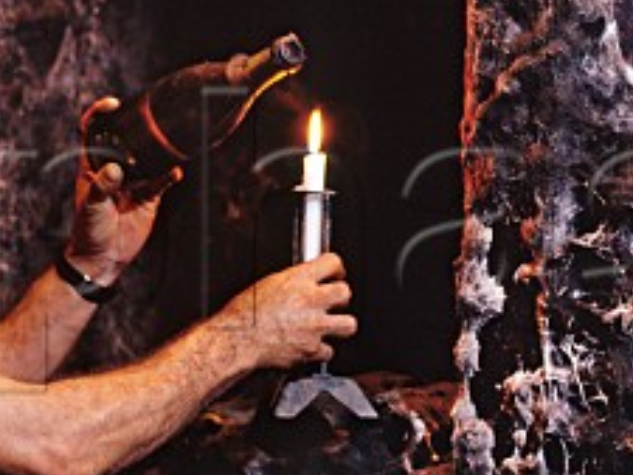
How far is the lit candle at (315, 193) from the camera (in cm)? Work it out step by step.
Endpoints: (317, 108), (311, 260)
Actual size ≈ 18.2 cm
Size in the image = sqrt((317 - 311)^2 + (260 - 108)^2) = 152 px
Focal length ≈ 1620 px
Distance = focal length * actual size / size in the image = 1620 * 18.2 / 152 = 194.0 cm
